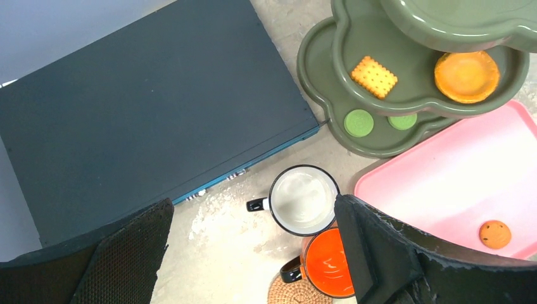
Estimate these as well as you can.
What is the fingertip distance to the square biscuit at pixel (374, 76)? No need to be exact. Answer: 23 cm
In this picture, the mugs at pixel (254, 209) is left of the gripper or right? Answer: Left
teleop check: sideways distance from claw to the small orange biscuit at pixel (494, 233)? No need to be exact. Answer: Right by 34 cm
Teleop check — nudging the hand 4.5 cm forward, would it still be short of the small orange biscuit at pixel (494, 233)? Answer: Yes
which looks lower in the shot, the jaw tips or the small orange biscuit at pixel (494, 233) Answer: The small orange biscuit at pixel (494, 233)
